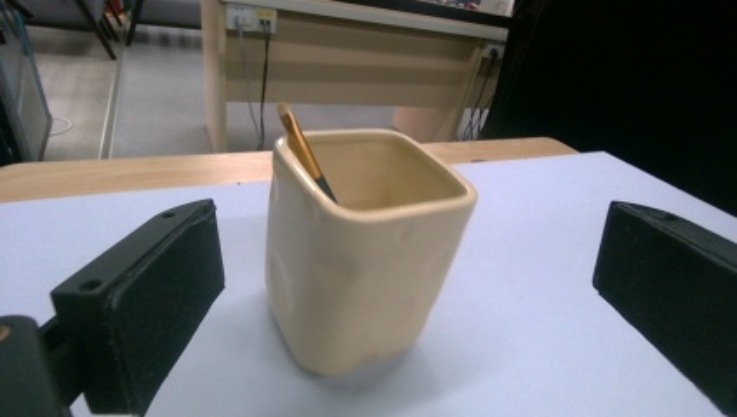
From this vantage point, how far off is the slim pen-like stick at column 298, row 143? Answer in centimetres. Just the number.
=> 19.3
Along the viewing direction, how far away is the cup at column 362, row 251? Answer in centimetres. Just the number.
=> 15.5
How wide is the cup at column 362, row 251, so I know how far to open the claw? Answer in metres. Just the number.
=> 0.101
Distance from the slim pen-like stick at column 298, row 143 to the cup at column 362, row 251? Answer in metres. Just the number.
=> 0.071
